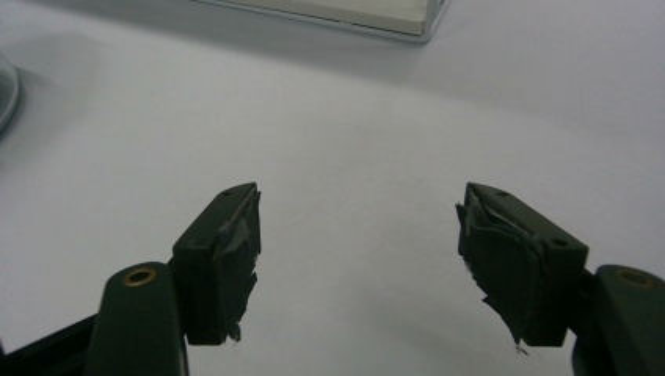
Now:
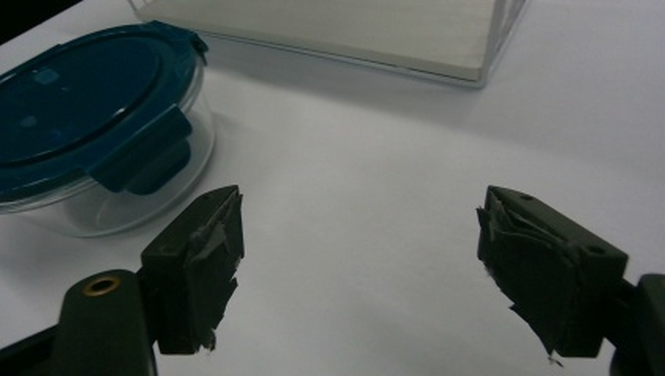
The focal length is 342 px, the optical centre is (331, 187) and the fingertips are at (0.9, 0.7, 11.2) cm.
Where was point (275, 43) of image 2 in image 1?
out of view
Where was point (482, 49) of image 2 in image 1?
[425, 1]
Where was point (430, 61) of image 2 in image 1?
[372, 15]
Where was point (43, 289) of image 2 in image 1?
out of view
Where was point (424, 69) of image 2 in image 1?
[366, 24]
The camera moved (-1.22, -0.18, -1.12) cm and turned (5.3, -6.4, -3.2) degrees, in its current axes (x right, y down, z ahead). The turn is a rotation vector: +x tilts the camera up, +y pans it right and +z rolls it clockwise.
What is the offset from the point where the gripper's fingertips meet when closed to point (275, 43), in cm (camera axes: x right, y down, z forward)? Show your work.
Match in image 1: out of view, so can't triangulate
Depth ≈ 30.8 cm
Right of the camera = (x - centre x) * depth / focal length = (275 - 331) * 30.8 / 342 = -5.0 cm
Down from the camera = (y - centre y) * depth / focal length = (43 - 187) * 30.8 / 342 = -13.0 cm
From the fingertips = (right, down, depth) - fingertips = (-5.0, -13.0, 30.8) - (0.9, 0.7, 11.2) = (-5.9, -13.7, 19.6) cm
Would the fingertips close on that exact spot? no
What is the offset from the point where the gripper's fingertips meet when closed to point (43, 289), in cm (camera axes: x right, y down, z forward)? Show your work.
Match in image 1: out of view, so can't triangulate
Depth ≈ 19.6 cm
Right of the camera ≈ -16.7 cm
Down from the camera ≈ 5.9 cm
From the fingertips = (right, down, depth) - fingertips = (-16.7, 5.9, 19.6) - (0.9, 0.7, 11.2) = (-17.6, 5.2, 8.4) cm
Would the fingertips close on that exact spot? no
